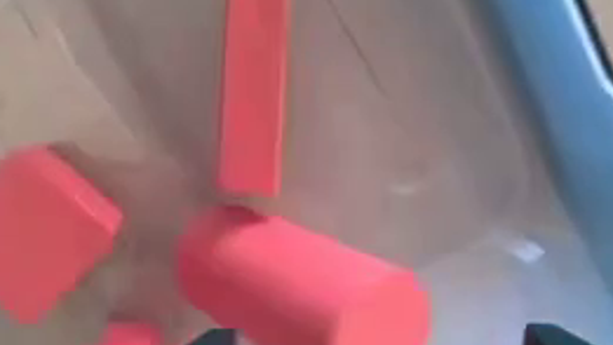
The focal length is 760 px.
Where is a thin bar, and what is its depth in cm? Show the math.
Location: (252, 57)
Edges: (221, 59), (286, 62)
Span in pixels = sqrt((286 - 221)^2 + (62 - 59)^2) = 65 px
Real span: about 1.6 cm
Depth = focal length * real span / span in pixels = 760 * 1.6 / 65 = 18.7 cm
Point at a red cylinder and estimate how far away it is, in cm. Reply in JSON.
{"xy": [301, 301], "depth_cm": 15.7}
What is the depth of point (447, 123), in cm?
21.9
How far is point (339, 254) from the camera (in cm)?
16.8
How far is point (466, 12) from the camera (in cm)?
21.6
